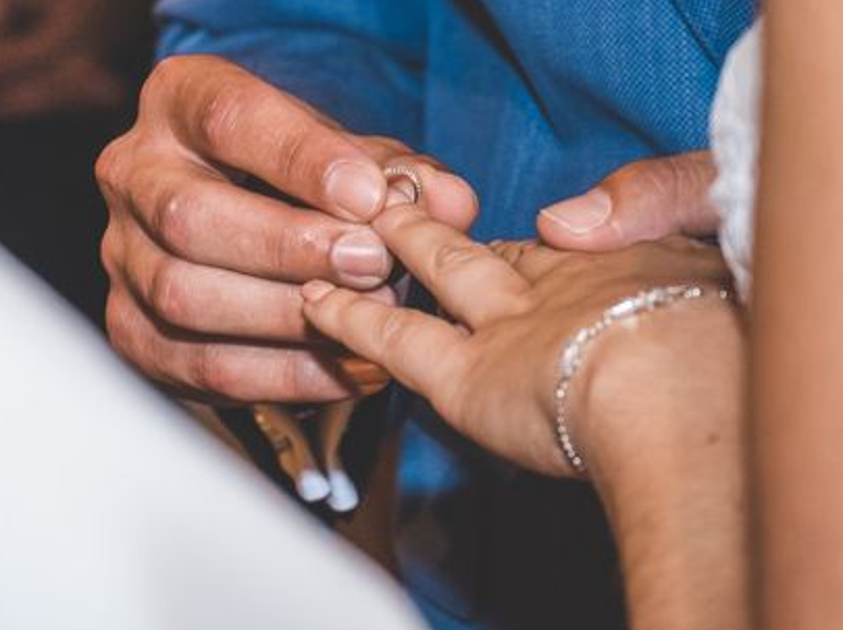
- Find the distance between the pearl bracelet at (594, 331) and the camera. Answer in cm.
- The pearl bracelet at (594, 331) sits 62.0 cm from the camera.
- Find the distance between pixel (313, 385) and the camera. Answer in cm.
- Pixel (313, 385) sits 82.1 cm from the camera.
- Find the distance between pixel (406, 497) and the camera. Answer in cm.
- Pixel (406, 497) sits 89.5 cm from the camera.
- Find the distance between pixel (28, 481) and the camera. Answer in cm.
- Pixel (28, 481) sits 49.5 cm from the camera.
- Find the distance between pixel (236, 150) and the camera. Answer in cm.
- Pixel (236, 150) sits 81.9 cm from the camera.
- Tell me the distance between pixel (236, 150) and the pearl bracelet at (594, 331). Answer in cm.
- From pixel (236, 150) to the pearl bracelet at (594, 331) it is 22.9 cm.
